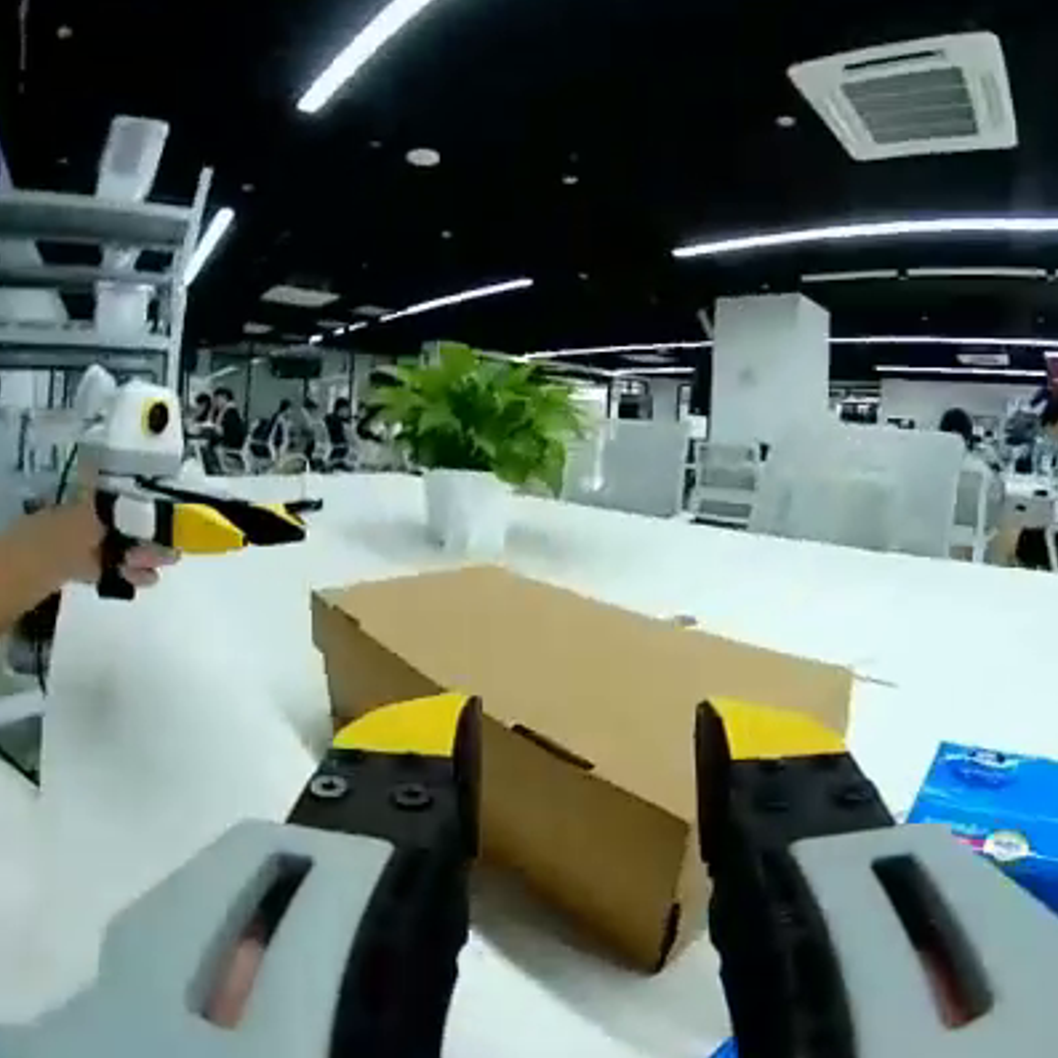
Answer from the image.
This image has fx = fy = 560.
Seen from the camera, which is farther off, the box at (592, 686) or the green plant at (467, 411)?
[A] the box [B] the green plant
[B] the green plant
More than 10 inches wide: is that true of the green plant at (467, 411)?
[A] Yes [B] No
[B] No
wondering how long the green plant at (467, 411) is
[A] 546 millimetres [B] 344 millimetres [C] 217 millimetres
[B] 344 millimetres
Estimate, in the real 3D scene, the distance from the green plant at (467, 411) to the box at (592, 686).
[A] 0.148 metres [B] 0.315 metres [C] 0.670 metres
[C] 0.670 metres
